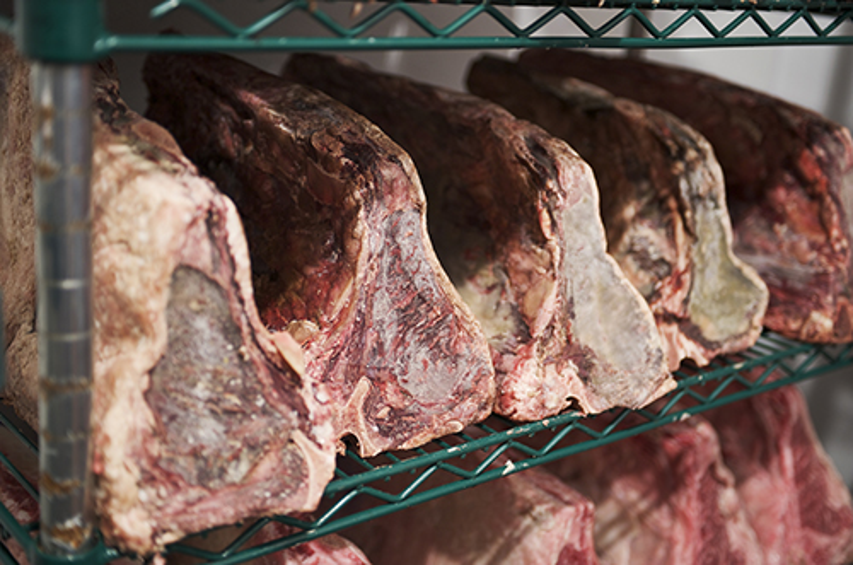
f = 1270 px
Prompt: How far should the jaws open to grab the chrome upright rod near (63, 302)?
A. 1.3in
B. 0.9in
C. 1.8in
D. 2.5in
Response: B.

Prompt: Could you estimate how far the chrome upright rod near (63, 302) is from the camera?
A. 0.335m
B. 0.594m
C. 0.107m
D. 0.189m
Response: B.

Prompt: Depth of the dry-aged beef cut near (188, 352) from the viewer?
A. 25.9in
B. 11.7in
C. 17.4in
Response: A.

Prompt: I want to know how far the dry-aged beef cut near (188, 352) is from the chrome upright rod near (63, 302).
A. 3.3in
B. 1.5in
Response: A.

